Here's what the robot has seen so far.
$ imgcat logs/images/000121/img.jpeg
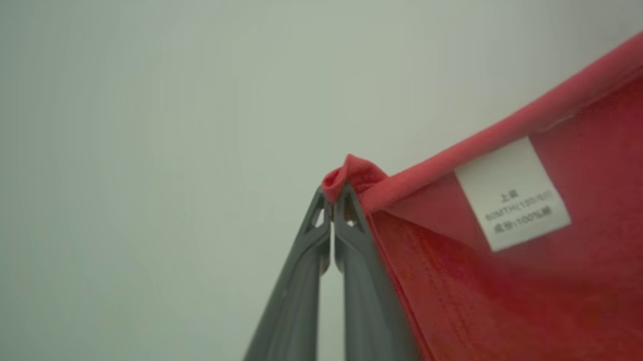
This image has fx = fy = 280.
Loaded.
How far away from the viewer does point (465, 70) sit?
Roughly 38.5 cm from the viewpoint.
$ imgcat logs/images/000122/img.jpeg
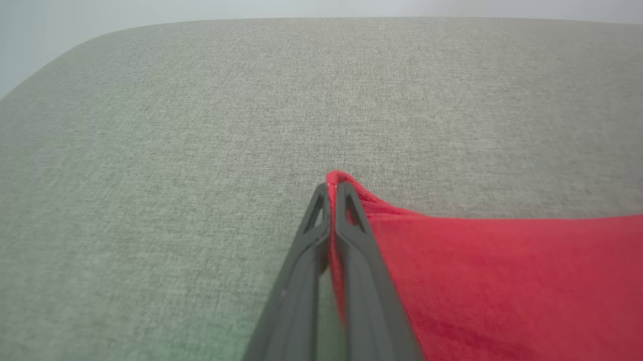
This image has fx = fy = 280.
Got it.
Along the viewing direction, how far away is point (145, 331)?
Around 9.2 cm.
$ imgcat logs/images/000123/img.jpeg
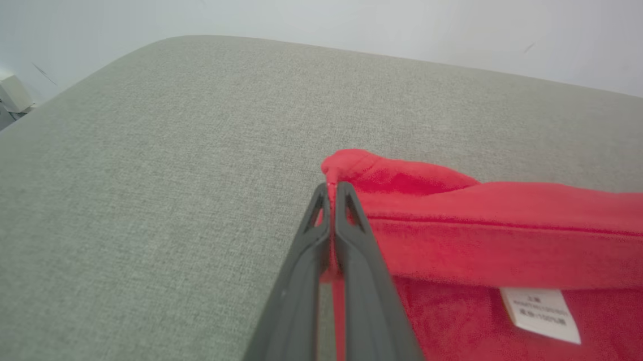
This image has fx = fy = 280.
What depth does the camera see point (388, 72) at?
30.2 cm or so.
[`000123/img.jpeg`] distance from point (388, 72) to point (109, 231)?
Close to 28.5 cm.
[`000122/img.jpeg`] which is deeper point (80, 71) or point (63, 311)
Point (80, 71) is the more distant one.
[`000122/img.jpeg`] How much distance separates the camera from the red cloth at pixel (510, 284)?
The camera is 9.1 cm from the red cloth at pixel (510, 284).
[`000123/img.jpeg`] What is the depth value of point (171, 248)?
Close to 14.7 cm.
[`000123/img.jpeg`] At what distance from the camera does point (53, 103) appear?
25.0 cm, roughly.
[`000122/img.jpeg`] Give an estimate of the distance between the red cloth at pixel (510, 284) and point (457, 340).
Best guess: 2.8 cm.
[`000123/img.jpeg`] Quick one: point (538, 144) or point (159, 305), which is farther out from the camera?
Point (538, 144), by depth.
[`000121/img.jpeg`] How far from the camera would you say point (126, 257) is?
38.6 cm, roughly.
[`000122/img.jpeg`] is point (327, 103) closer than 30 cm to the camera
yes
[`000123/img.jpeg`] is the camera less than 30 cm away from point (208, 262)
yes
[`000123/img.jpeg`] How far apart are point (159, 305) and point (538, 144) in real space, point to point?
Just about 28.1 cm.
